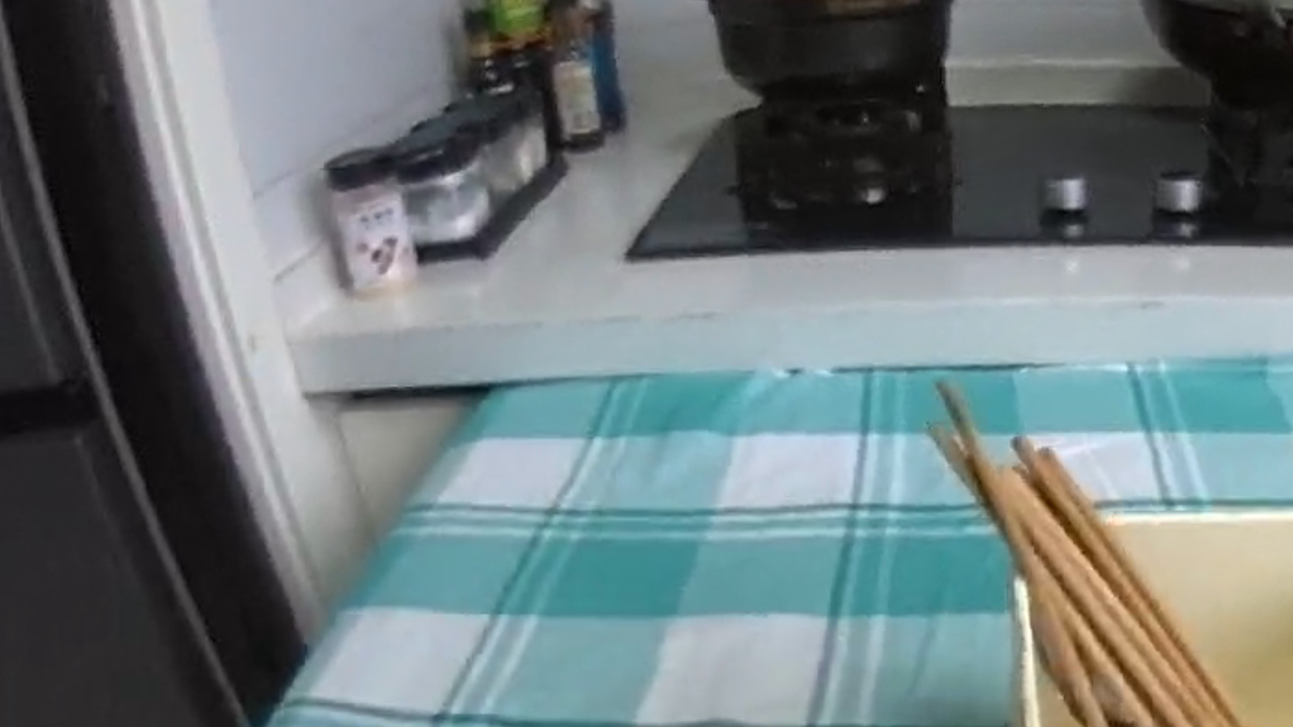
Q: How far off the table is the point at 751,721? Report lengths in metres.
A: 0.000 metres.
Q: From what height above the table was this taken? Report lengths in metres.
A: 0.341 metres.
